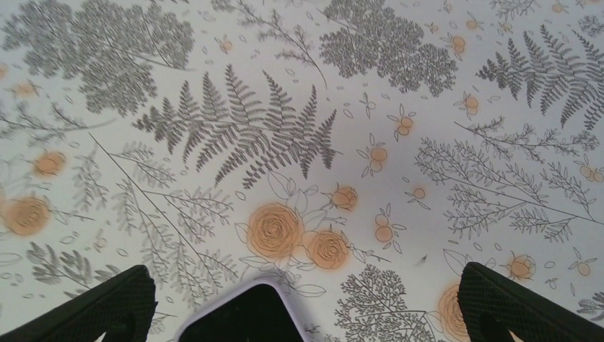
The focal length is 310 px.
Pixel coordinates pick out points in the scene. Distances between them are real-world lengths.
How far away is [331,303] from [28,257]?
210 mm

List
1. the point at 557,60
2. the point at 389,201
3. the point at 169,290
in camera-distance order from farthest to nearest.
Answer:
the point at 557,60
the point at 389,201
the point at 169,290

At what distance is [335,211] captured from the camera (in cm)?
22.9

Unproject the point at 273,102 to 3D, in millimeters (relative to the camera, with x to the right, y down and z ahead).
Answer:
(-23, -55, 250)

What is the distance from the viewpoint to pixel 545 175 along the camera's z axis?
0.24 m

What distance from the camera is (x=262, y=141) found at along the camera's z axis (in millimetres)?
241

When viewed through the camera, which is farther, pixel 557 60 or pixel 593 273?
pixel 557 60

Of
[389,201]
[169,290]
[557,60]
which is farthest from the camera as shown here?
[557,60]

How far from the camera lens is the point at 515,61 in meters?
0.27

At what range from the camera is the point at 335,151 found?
0.792 feet

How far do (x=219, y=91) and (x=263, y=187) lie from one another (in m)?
0.09

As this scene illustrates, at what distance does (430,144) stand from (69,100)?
287mm

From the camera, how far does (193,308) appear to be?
8.14 inches

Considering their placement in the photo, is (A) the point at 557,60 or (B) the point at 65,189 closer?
(B) the point at 65,189

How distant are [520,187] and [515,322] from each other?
21.2cm

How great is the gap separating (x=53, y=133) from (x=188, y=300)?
6.45 inches

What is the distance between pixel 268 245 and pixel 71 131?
0.17 meters

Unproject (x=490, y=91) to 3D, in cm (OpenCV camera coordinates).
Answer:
(16.1, -6.7, 26.2)

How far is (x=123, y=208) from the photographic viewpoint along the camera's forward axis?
0.22 m

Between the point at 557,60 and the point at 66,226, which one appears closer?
the point at 66,226

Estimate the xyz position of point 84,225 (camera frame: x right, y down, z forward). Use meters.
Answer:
(-0.154, 0.039, 0.218)

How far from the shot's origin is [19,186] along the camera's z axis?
223mm

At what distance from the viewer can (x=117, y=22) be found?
26.3 centimetres
